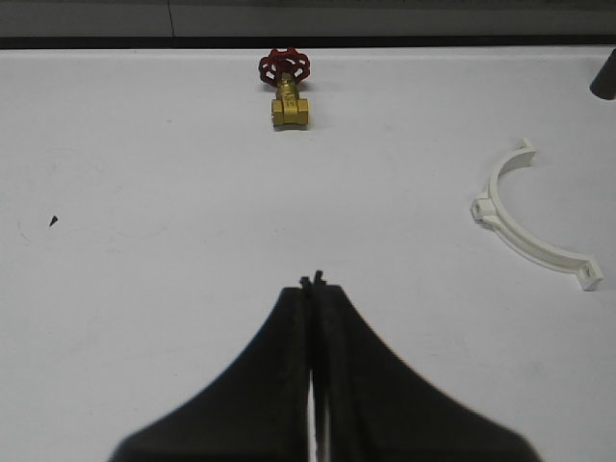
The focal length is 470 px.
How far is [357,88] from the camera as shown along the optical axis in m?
0.505

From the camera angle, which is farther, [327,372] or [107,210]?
[107,210]

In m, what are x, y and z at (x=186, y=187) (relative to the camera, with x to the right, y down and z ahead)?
(-0.105, -0.019, 0.406)

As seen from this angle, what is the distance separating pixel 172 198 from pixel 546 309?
1.009ft

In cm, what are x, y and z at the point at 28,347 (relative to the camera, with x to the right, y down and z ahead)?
(-18.5, 9.2, 31.5)

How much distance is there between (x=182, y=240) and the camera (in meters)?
0.374

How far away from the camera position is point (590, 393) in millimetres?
322

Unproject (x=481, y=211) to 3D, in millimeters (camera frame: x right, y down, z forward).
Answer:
(145, 1, 396)

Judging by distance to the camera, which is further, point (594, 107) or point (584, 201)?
point (594, 107)

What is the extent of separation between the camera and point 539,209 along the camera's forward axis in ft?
1.371

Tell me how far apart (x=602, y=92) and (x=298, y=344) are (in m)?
0.558

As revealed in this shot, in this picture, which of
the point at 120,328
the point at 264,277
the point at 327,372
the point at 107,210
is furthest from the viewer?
the point at 107,210

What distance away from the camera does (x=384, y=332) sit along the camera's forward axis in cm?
33.9

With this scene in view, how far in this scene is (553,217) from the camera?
1.357 feet

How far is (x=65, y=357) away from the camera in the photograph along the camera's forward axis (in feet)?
1.025

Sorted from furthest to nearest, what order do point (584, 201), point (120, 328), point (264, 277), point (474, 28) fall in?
point (474, 28) → point (584, 201) → point (264, 277) → point (120, 328)

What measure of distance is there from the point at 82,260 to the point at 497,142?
38.6cm

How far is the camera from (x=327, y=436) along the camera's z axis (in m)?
0.083

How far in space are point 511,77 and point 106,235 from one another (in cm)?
45.2

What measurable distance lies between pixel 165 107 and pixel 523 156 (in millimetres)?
343

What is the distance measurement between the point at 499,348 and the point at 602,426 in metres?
0.076

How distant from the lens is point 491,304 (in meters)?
0.358

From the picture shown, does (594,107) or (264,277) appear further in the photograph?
(594,107)
